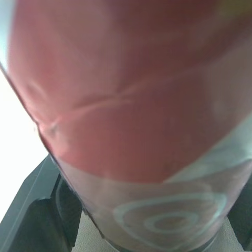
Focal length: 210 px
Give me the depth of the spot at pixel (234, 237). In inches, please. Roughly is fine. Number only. 3
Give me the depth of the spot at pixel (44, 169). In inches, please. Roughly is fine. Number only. 3
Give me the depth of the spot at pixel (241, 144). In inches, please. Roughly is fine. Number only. 2
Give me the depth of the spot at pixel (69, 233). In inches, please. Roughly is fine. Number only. 3
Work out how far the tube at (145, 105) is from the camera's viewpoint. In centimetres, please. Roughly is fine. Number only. 4
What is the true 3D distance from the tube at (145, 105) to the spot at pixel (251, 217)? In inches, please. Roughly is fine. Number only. 2
